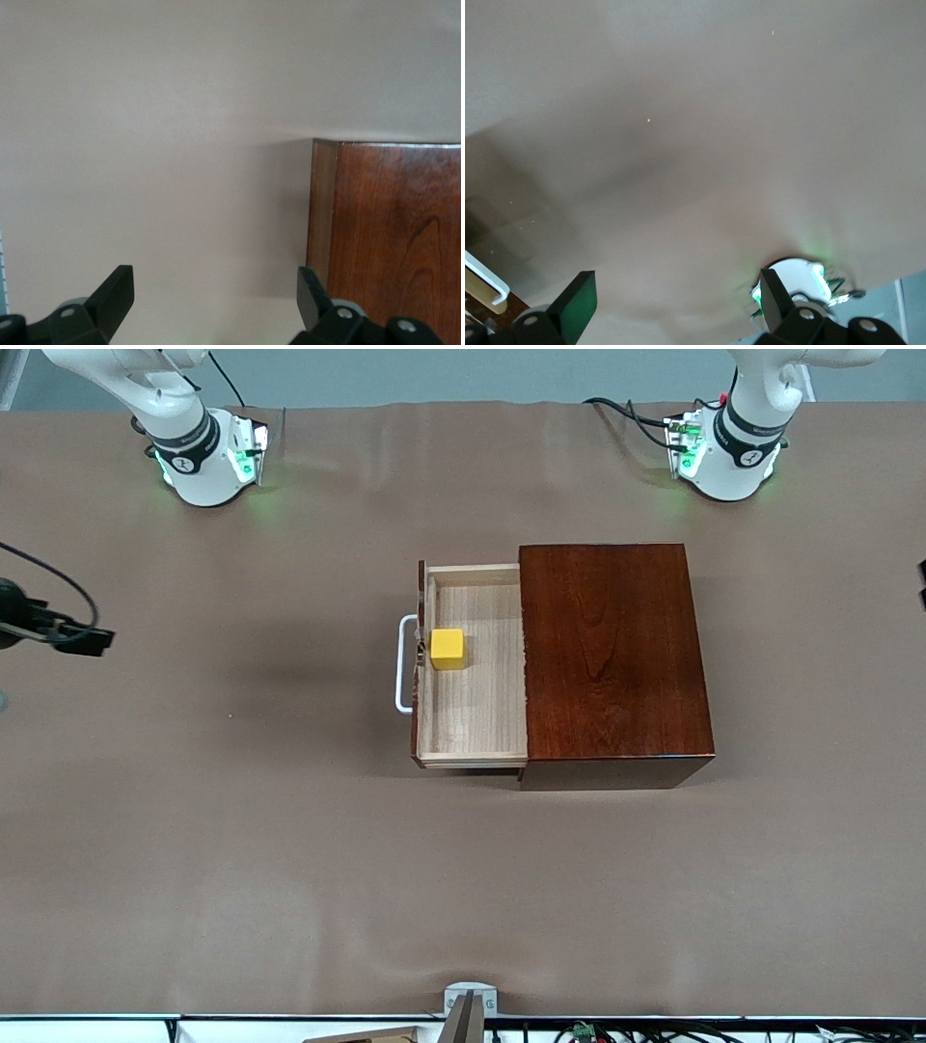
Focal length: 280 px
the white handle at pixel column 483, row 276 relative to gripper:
31.1 cm left, 12.6 cm down and 24.5 cm forward.
